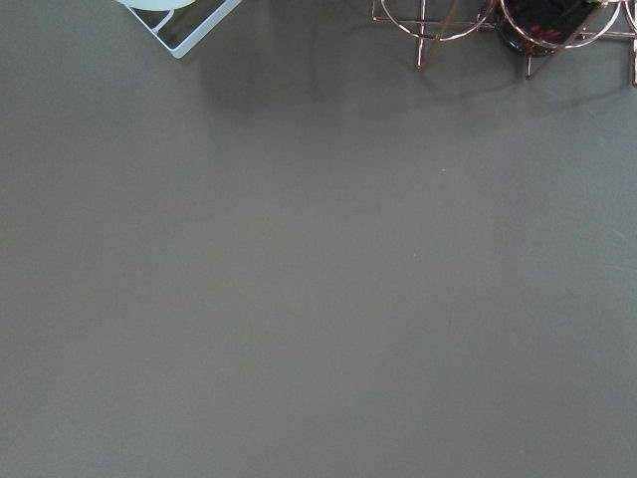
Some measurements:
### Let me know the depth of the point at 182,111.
39.4cm

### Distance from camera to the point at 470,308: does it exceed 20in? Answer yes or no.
No

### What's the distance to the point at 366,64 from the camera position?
39.1cm

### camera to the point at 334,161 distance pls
38.7cm

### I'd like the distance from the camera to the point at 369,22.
39.4cm

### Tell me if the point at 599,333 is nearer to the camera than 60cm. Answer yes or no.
Yes

